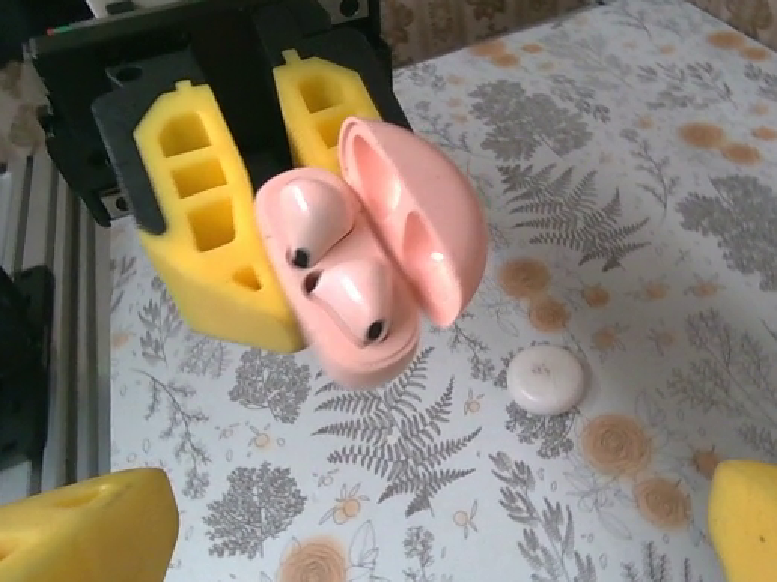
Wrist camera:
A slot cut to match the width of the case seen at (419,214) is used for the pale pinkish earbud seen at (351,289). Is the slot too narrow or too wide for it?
too wide
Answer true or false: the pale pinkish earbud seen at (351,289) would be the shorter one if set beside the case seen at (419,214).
true
